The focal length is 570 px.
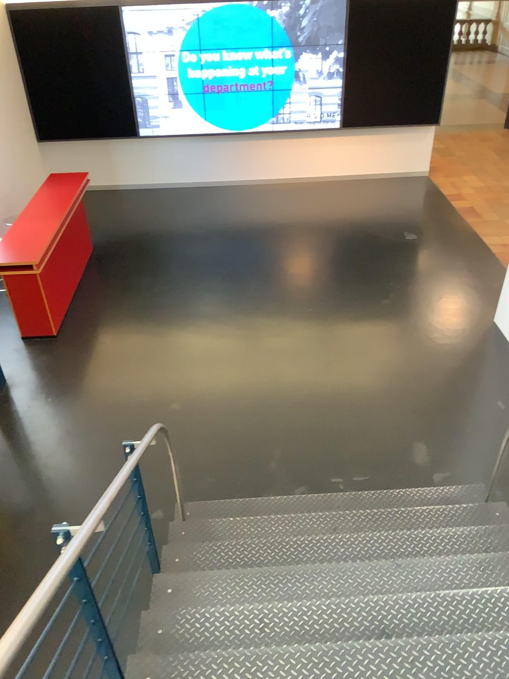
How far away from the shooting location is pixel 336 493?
3.98m

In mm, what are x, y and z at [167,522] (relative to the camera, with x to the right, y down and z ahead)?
(-554, 1221, 3633)

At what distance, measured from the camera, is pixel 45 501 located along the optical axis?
4133 mm

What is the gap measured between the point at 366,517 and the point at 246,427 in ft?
4.74

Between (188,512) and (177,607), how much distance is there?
119cm

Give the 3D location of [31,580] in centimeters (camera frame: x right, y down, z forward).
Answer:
(-138, 155, 354)

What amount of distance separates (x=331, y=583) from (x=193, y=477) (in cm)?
171

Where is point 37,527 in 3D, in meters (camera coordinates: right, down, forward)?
(-1.49, 1.35, 3.91)

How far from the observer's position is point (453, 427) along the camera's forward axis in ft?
15.2

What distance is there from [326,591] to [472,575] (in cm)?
73

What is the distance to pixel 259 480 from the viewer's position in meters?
4.23

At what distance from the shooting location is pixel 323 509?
3715mm

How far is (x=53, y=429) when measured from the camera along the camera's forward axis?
15.6ft

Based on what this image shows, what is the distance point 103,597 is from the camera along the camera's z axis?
2.40 metres

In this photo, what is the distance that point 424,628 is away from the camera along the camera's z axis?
2.38m

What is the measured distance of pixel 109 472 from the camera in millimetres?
4305

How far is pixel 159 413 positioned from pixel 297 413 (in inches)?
46.7
